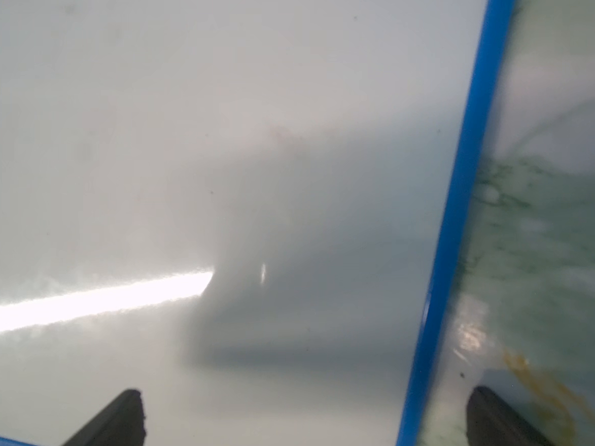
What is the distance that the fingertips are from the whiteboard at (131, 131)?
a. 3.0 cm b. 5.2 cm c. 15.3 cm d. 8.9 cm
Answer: d.
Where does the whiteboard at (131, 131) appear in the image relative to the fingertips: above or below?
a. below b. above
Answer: b.
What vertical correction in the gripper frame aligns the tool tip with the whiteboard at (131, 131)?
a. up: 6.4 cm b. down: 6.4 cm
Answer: a.
